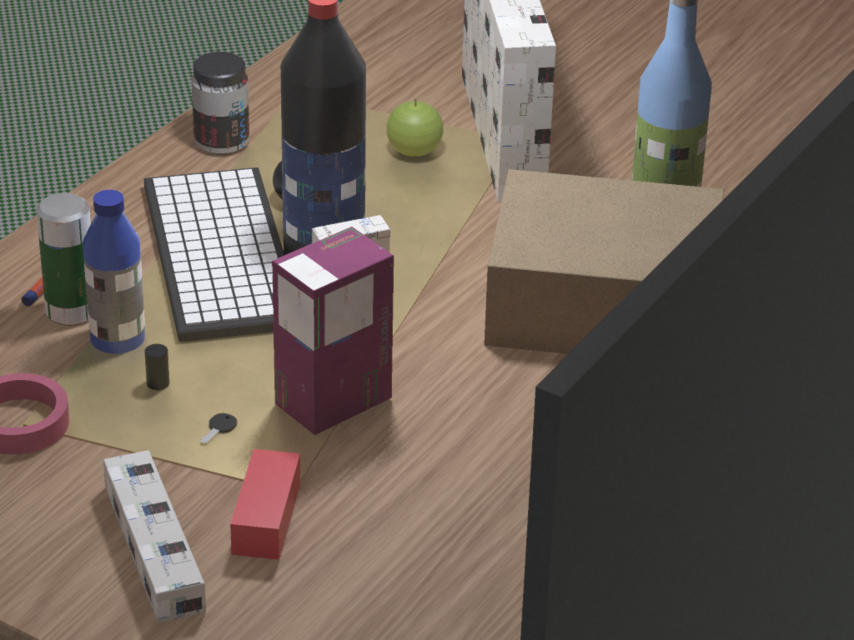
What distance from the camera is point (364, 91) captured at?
8.040ft

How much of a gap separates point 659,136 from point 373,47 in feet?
1.797

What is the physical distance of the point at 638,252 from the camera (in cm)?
241.9

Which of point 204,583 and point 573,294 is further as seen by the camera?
point 573,294

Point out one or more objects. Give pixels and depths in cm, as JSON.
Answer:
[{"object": "block", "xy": [265, 504], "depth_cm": 218.1}, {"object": "jar", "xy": [220, 103], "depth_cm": 269.8}]

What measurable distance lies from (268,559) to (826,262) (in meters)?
0.578

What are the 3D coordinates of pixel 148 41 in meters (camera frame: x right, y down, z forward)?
(-0.551, -0.553, 4.729)

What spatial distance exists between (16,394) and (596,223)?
615 millimetres

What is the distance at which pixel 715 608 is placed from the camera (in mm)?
2045

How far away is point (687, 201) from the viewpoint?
98.43 inches

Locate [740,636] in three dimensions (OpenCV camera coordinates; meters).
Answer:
(0.281, 0.284, 2.141)

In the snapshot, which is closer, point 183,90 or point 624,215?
point 624,215

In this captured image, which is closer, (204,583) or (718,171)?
(204,583)

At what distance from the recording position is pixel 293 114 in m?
2.440

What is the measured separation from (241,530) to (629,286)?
488 mm

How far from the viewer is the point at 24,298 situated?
248.7cm

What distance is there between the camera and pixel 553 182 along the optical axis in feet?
8.280

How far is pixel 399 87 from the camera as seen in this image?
2.878m
